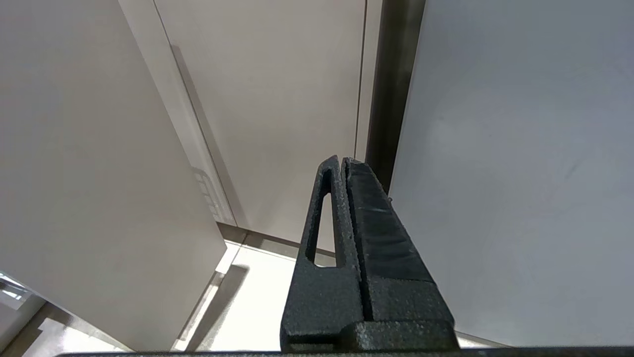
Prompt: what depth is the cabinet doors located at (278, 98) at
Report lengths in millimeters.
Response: 511 millimeters

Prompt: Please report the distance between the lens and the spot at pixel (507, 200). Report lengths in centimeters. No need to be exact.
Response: 40 centimeters

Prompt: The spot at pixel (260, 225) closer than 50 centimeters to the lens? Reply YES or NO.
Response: NO

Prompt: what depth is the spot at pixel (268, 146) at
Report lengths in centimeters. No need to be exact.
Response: 60 centimeters

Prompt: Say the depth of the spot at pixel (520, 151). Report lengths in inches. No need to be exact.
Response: 14 inches

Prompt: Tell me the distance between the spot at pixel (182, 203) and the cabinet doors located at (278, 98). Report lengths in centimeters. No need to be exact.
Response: 29 centimeters

